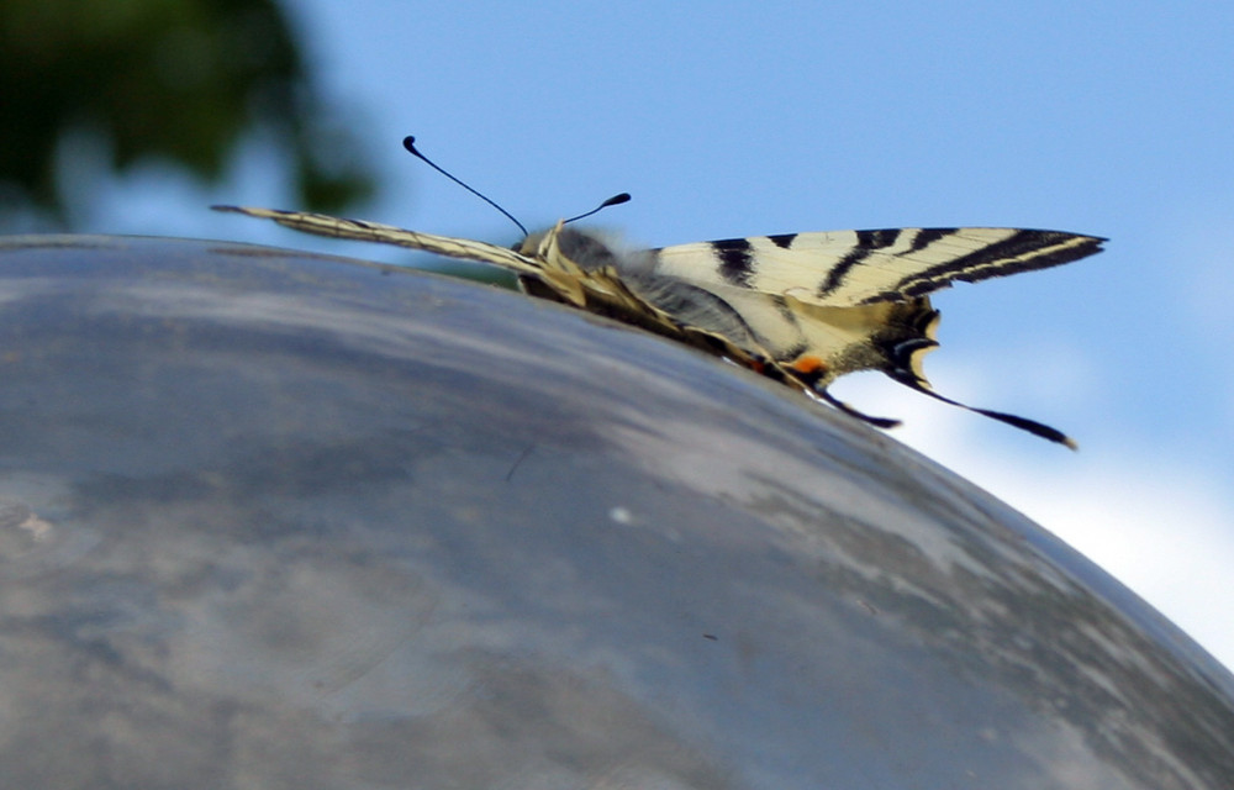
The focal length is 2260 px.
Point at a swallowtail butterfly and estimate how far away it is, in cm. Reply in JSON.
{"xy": [763, 291], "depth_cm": 16.7}
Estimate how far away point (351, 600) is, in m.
0.10
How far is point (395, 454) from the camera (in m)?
0.10
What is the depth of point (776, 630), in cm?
10.0
